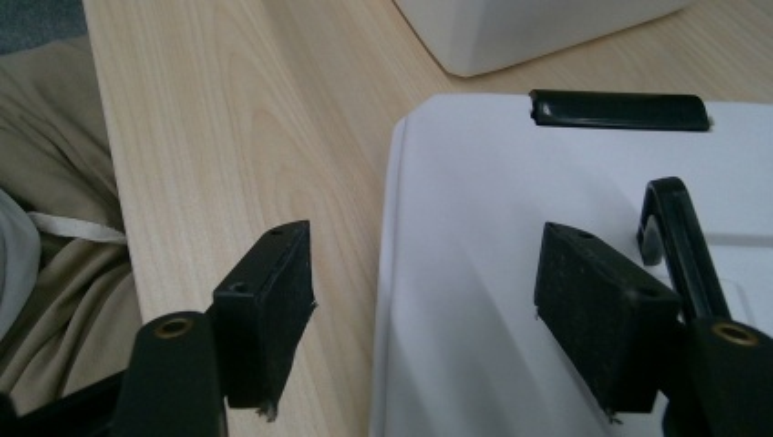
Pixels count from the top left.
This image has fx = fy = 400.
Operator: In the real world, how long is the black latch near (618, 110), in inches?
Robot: 2.7 inches
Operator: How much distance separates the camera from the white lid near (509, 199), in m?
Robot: 0.141 metres
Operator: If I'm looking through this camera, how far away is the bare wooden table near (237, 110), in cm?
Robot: 19.4 centimetres
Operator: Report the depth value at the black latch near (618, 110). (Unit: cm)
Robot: 15.5 centimetres
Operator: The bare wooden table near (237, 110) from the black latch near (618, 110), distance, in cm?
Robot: 16.9 centimetres
